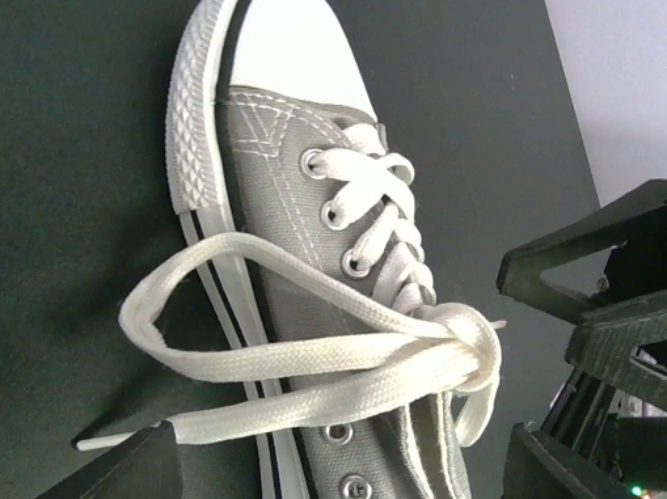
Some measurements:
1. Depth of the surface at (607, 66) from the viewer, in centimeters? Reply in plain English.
In camera coordinates, the surface at (607, 66) has a depth of 63 centimeters.
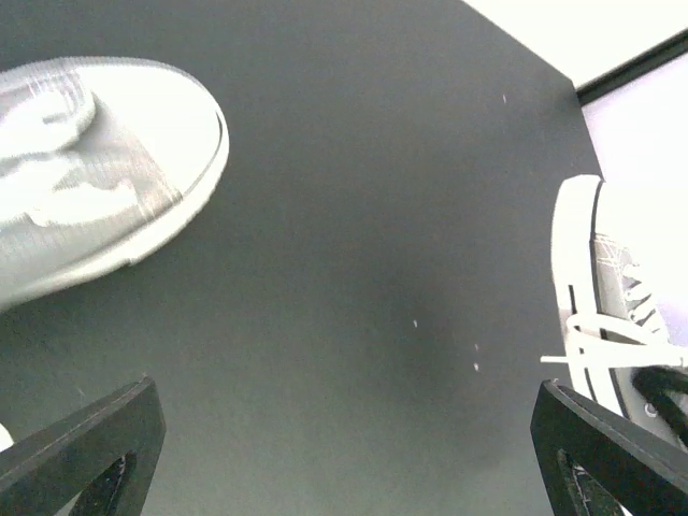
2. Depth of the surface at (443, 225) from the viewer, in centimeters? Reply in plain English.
In camera coordinates, the surface at (443, 225) has a depth of 39 centimeters.
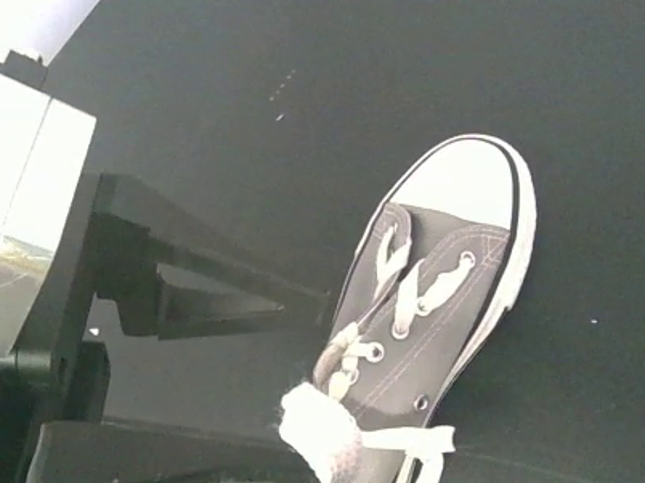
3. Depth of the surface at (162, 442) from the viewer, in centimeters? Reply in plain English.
In camera coordinates, the surface at (162, 442) has a depth of 15 centimeters.
